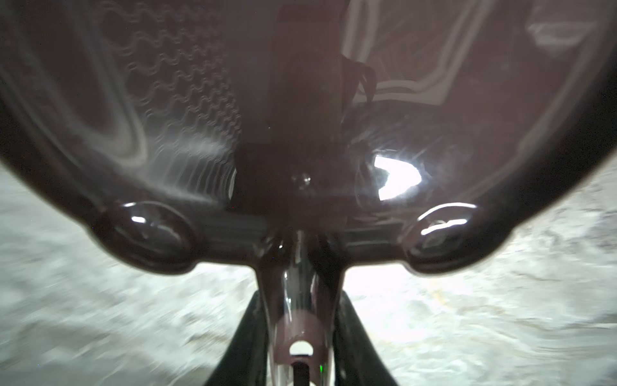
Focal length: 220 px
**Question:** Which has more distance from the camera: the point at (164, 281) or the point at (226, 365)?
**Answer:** The point at (164, 281).

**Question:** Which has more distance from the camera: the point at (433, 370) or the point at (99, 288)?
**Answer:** The point at (433, 370).

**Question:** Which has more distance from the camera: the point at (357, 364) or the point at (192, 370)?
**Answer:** The point at (192, 370).

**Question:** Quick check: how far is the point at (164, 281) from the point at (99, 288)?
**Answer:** It's about 5.6 cm.

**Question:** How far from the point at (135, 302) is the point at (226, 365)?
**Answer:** The distance is about 20.8 cm.

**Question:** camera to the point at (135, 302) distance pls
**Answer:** I'd estimate 19.8 cm.

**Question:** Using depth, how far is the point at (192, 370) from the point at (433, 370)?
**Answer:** I get 27.2 cm.

